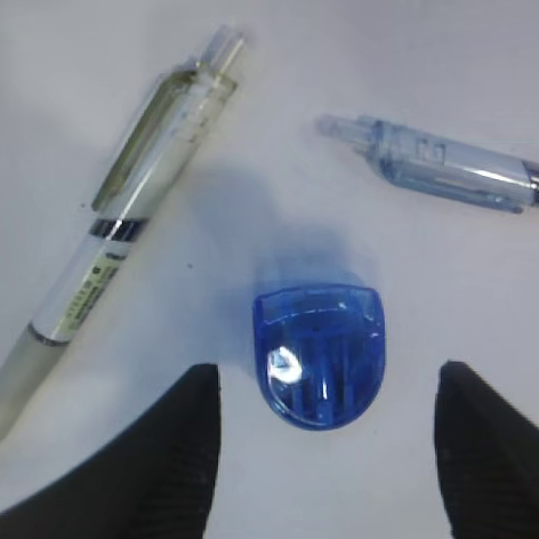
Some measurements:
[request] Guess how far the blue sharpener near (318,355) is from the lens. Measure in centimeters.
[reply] 15.3 cm
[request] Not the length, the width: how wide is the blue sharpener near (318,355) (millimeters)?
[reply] 36 mm
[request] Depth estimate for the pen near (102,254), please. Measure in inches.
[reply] 5.7 in
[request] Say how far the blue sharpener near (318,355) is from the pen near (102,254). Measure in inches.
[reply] 2.5 in
